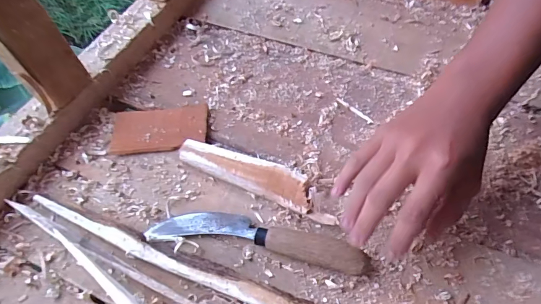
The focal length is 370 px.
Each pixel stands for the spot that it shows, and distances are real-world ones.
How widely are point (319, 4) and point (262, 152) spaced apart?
25.1cm

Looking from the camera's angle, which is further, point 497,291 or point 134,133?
point 134,133

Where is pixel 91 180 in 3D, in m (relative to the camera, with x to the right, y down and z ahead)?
(-0.188, 0.030, 0.393)

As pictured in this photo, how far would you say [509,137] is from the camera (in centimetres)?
39.3

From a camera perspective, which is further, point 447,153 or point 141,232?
point 141,232

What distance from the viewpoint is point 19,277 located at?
34.1 centimetres

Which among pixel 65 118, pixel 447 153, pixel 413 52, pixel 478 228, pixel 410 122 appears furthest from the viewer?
pixel 413 52

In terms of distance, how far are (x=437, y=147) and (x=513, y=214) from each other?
15.1 cm

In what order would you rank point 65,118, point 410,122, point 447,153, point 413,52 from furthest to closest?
point 413,52 → point 65,118 → point 410,122 → point 447,153

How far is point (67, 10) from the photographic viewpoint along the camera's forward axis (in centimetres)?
217.4

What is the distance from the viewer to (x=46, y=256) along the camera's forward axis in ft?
1.139

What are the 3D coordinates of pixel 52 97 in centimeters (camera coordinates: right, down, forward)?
(-22.7, -5.7, 38.8)

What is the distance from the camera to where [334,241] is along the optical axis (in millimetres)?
327

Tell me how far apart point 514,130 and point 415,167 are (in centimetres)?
20.2

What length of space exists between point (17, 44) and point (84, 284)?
0.741ft

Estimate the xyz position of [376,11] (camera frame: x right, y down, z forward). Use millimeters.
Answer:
(143, -191, 507)

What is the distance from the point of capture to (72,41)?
213.3 cm

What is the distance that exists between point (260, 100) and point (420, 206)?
24.0cm

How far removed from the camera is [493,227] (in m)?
0.345

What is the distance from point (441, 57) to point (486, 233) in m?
0.219

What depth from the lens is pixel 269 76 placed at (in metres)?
0.467

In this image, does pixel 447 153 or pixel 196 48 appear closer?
pixel 447 153

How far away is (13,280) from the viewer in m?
0.339
